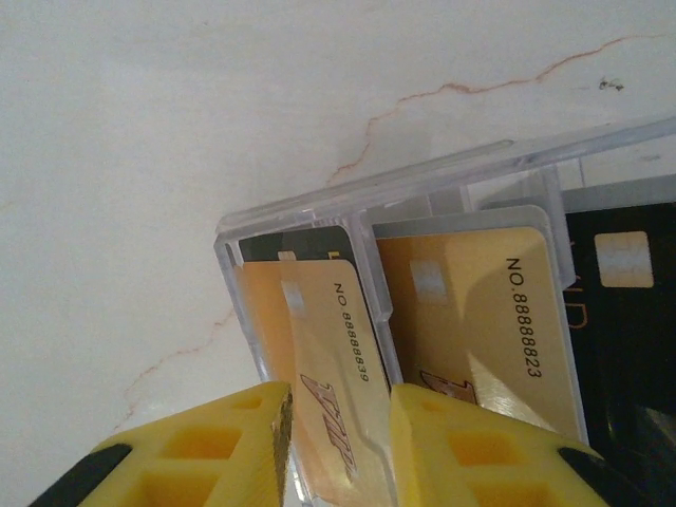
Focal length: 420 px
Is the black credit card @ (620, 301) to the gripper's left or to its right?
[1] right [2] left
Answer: 1
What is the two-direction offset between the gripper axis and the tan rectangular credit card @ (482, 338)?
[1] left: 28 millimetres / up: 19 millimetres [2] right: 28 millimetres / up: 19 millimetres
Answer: 2
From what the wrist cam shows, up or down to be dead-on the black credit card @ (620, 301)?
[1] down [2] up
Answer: 2
